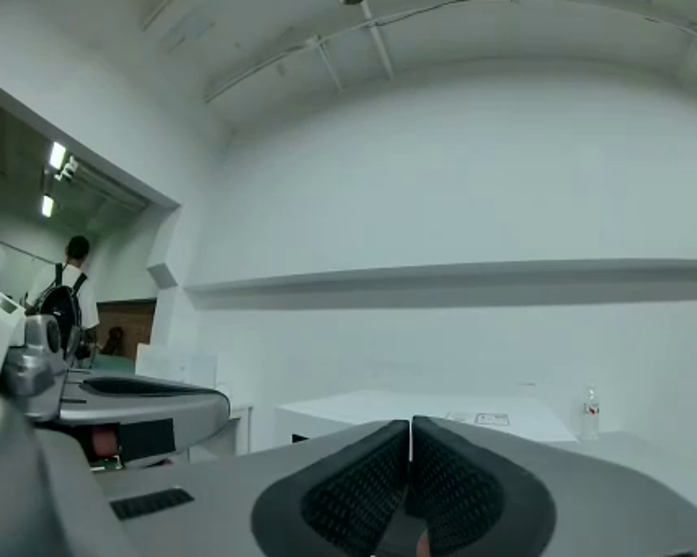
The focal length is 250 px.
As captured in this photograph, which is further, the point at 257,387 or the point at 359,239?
the point at 257,387

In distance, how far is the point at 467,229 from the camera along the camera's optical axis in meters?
0.95

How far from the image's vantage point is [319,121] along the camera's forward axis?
170.0cm

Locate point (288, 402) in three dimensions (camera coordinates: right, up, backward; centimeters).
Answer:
(-34.4, -65.0, -125.6)

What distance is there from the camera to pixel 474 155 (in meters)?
1.05

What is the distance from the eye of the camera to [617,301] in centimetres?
64.7

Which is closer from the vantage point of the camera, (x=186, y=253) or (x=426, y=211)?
(x=426, y=211)

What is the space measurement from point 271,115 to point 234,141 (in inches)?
17.86

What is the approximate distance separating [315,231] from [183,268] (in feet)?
4.00

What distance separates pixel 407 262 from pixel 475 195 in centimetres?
44.2

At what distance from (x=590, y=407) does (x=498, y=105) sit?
5.258 ft

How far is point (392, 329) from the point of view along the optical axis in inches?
43.33

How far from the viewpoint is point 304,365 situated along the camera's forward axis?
1267 millimetres

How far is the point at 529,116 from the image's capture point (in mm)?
973

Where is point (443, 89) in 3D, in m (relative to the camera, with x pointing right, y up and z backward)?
(0.532, 1.234, -1.300)

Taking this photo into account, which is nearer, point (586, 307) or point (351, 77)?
point (586, 307)

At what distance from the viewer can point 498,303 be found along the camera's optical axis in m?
0.91

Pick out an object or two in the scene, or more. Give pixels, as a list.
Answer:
- person [64, 298]
